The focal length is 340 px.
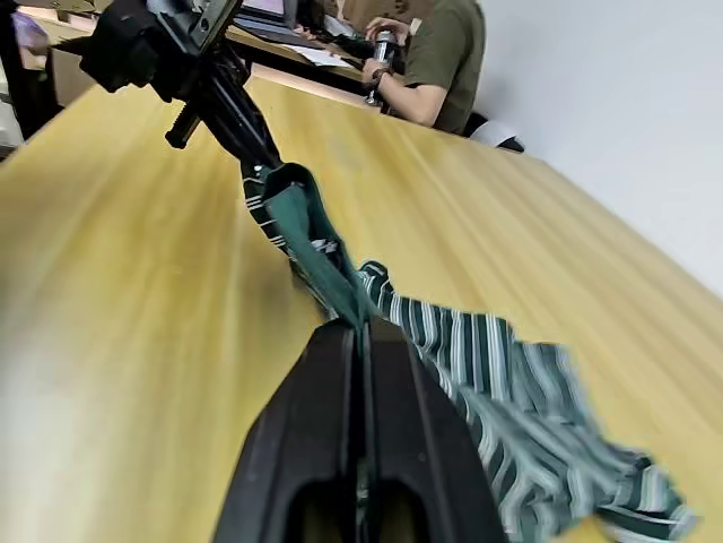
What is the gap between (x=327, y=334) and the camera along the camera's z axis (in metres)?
0.08

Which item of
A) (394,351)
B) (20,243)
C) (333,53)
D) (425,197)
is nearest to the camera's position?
(394,351)

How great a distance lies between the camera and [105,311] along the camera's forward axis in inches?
10.38

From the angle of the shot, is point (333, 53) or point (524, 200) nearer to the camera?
point (524, 200)

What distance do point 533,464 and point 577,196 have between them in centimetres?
82.9

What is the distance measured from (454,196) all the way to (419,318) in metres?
0.37

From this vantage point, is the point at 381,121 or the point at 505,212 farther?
the point at 381,121

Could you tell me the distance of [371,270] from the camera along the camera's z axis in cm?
37.1

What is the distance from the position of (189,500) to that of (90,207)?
0.29 meters

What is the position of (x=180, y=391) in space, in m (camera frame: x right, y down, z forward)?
(-0.127, 0.069, 0.237)

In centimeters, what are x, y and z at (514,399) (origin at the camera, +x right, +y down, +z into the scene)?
(13.2, 9.4, 30.0)

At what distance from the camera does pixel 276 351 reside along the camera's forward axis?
0.910 ft

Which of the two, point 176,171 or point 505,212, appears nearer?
point 176,171

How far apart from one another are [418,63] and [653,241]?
0.74 metres

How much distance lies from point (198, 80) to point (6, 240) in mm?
214

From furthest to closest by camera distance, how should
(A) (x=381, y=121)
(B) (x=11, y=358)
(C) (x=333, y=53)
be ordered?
(C) (x=333, y=53) → (A) (x=381, y=121) → (B) (x=11, y=358)

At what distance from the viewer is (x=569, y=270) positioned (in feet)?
1.80

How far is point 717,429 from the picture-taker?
14.68 inches

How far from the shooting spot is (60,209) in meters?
0.32

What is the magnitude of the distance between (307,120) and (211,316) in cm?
53.7

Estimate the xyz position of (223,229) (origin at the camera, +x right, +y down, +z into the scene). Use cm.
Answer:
(-15.0, -6.7, 36.7)

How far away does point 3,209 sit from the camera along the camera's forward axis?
30.1cm

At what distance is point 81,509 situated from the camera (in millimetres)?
181
